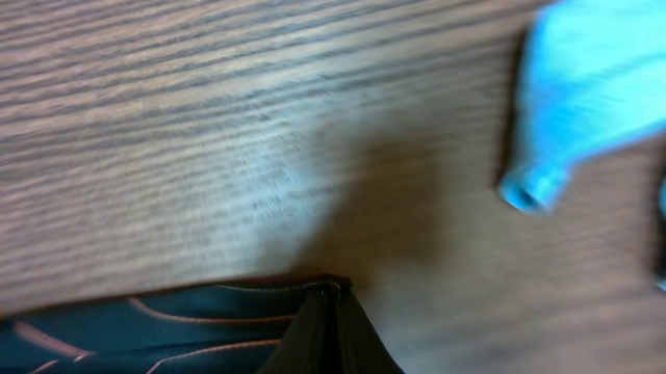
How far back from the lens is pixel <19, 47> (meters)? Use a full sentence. The z-distance from the camera to pixel <19, 47> is 0.106 m.
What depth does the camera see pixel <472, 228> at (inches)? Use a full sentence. The z-distance from the camera to pixel <472, 228> is 4.2 in.
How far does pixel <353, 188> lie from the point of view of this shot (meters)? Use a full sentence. The range from the camera to pixel <353, 188> is 0.106 m.
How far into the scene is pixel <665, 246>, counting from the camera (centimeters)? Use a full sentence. From where the picture was taken, pixel <665, 246> is about 10.3 cm away.
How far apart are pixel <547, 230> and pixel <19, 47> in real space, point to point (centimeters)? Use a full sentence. A straight line from pixel <547, 230> to pixel <19, 47> would be 17.6 cm long.
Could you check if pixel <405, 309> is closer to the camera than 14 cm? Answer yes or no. Yes
